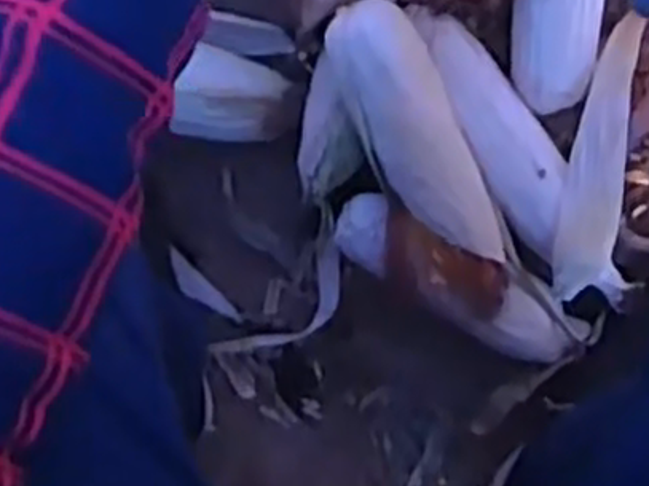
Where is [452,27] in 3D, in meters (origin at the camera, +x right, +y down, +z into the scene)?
(0.081, -0.137, 0.702)

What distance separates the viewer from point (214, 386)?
2.582 feet

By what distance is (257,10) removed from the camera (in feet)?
2.38

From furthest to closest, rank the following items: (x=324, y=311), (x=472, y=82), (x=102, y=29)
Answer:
(x=324, y=311)
(x=472, y=82)
(x=102, y=29)

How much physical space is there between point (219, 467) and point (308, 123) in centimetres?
25.1

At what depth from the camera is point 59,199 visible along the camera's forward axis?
1.023 ft

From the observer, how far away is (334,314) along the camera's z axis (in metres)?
0.76

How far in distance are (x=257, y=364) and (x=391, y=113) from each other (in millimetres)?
225

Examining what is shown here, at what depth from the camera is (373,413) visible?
0.79m

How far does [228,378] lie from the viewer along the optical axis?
2.582 ft

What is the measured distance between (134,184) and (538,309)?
45.2 cm

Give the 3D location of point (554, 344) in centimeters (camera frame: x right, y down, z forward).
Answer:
(15.7, 7.0, 74.1)

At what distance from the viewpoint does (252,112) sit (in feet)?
2.38

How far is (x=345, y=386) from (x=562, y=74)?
269 millimetres

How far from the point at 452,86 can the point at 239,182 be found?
0.16 m

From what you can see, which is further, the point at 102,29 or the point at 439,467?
the point at 439,467

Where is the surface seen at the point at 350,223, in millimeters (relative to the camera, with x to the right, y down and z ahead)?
(17, -13, 738)

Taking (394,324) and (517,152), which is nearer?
(517,152)

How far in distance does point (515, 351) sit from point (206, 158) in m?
0.24

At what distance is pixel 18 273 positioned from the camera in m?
0.31

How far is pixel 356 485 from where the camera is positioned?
0.80 meters

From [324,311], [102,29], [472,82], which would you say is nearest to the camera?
[102,29]
